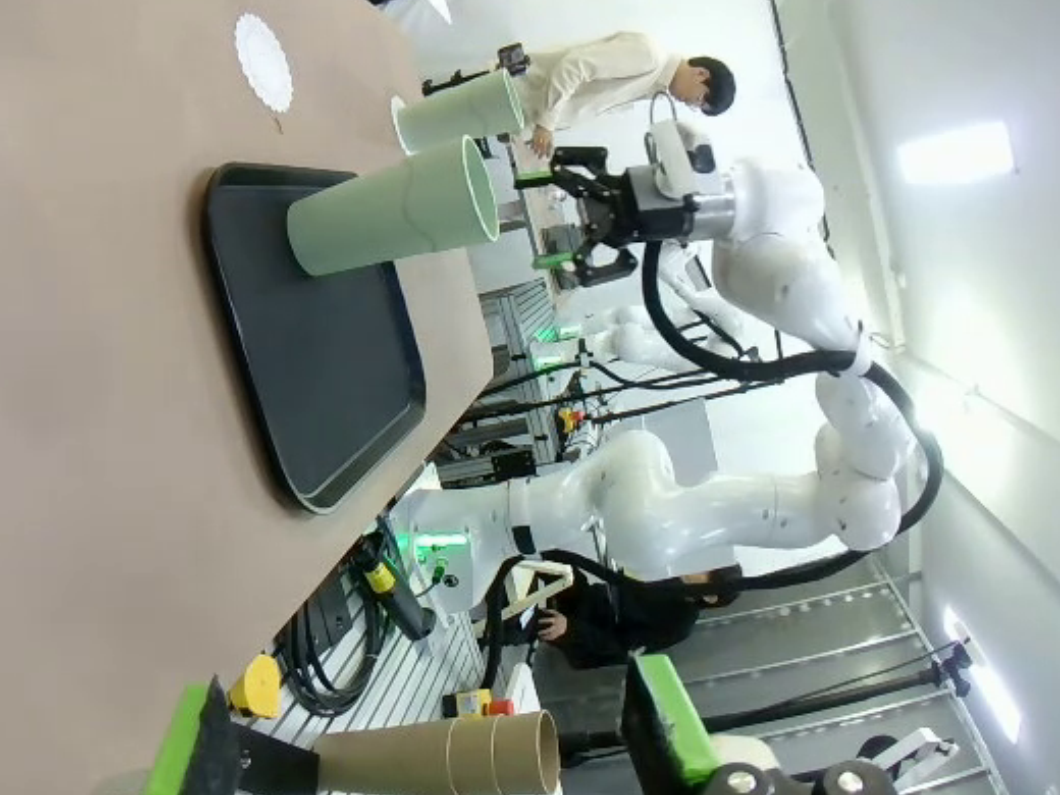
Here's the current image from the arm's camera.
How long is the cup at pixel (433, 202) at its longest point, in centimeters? ~16.2 cm
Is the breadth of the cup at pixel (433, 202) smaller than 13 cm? yes
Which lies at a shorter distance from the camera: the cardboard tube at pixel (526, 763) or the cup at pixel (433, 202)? the cup
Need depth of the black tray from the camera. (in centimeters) ~61.8 cm
